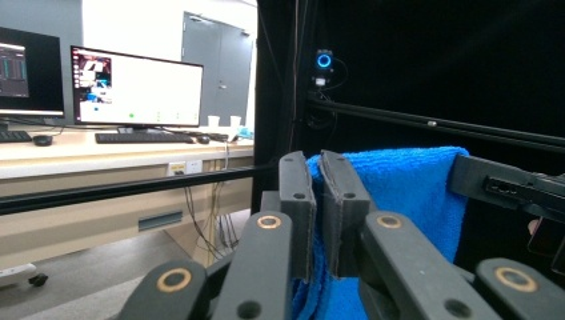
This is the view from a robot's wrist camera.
The estimated depth of the surface at (232, 196) from the camera is 1.70 m.
The surface at (71, 248) has a depth from the camera of 1.18 m.
Of the surface at (343, 106) and the surface at (225, 162), nearest the camera position is the surface at (343, 106).
The z-distance from the camera to the surface at (31, 135) is 1.23 m.
The surface at (280, 59) lies at a distance from the surface at (31, 135) of about 1.12 m.
Measured from the camera, the surface at (107, 159) is 1.16 m away.
The distance from the camera to the surface at (280, 59) is 1.28 m.
